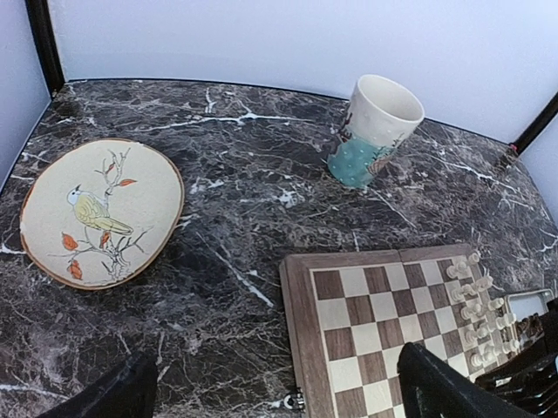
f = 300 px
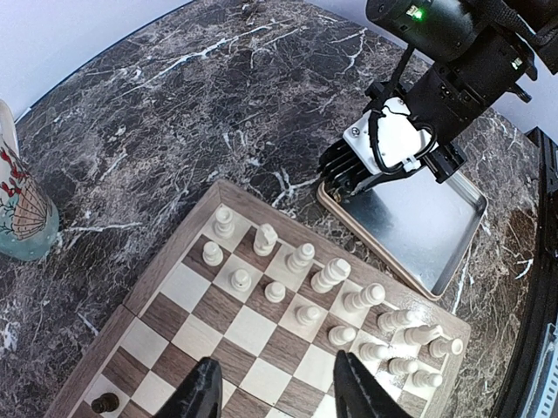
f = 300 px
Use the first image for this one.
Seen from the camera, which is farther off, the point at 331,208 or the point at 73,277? the point at 331,208
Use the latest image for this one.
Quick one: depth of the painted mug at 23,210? roughly 0.190 m
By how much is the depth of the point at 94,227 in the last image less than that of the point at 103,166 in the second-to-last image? 0.075 m
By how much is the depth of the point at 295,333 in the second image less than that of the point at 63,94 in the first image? 0.196 m
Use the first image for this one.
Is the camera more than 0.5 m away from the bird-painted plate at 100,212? no
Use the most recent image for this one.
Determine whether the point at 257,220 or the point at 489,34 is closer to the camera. the point at 489,34
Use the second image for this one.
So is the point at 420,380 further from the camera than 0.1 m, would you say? yes
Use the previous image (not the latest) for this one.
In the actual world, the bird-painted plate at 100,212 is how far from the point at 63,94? roughly 0.293 m
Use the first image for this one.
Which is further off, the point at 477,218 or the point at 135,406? the point at 477,218
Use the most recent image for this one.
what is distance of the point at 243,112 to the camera roughly 0.342 m
